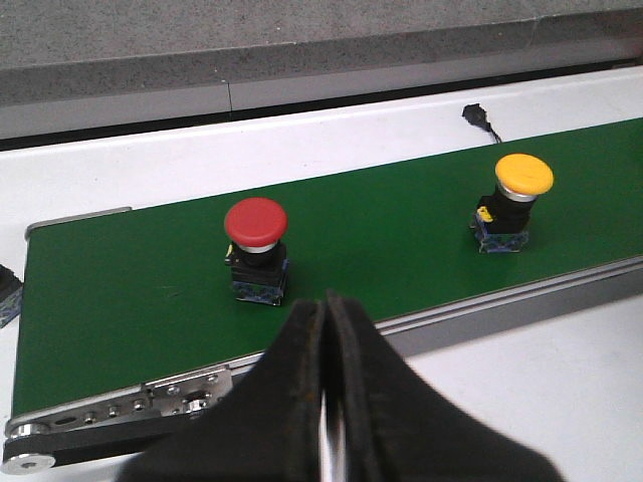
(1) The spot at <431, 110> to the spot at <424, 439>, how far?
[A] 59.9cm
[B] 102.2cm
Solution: A
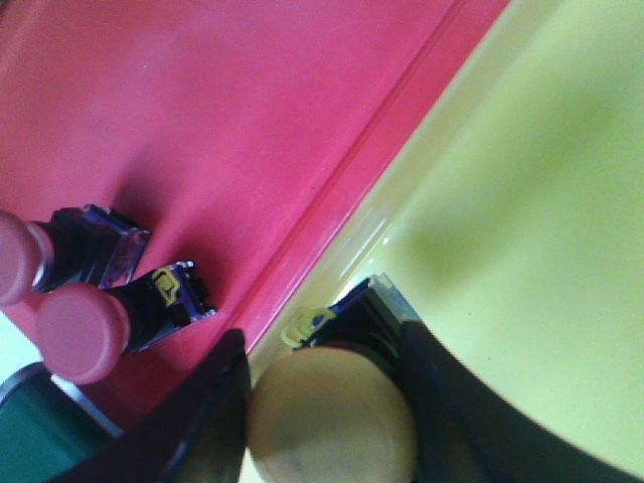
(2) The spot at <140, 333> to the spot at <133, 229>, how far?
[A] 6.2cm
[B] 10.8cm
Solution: A
